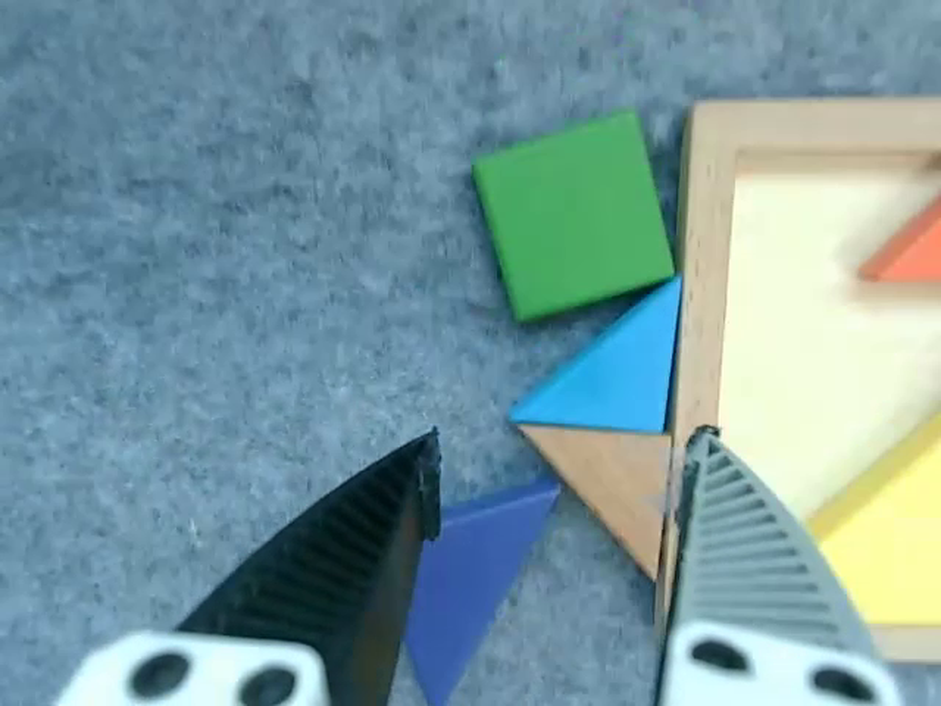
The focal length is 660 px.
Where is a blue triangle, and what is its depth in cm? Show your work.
Position in the image: (615, 386)
Edges: (592, 344), (663, 429)
Size in the image = √((663 − 592)² + (429 − 344)²) = 111 px
Actual size ≈ 2.4 cm
Distance from the camera = focal length × actual size / size in the image = 660 × 2.4 / 111 = 14.3 cm
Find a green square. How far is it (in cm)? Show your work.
Position in the image: (569, 197)
Edges: (553, 135), (599, 299)
Size in the image = √((599 − 553)² + (299 − 135)²) = 170 px
Actual size ≈ 3.5 cm
Distance from the camera = focal length × actual size / size in the image = 660 × 3.5 / 170 = 13.6 cm
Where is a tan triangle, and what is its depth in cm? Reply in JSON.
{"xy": [615, 469], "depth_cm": 14.7}
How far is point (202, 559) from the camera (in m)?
0.166
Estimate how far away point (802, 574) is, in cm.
8.7
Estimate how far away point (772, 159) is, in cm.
13.6
